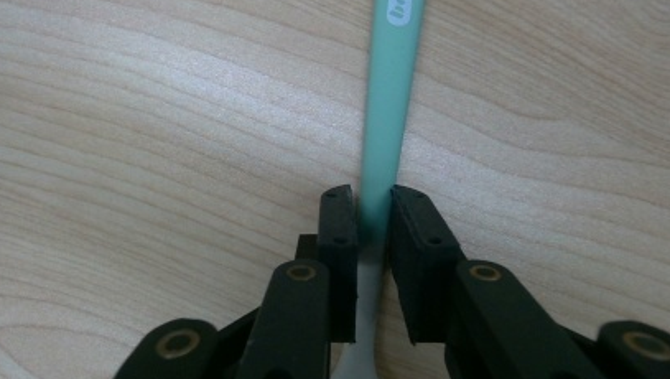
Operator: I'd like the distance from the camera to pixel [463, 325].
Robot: 67 mm
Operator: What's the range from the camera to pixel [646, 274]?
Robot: 111 mm
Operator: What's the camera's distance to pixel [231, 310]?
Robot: 115 mm
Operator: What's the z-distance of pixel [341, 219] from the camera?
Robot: 79 mm
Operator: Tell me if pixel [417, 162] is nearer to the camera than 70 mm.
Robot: No
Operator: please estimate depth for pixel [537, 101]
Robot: 112 mm
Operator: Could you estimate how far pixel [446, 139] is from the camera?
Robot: 112 mm
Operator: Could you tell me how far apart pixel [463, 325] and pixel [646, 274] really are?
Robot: 86 mm
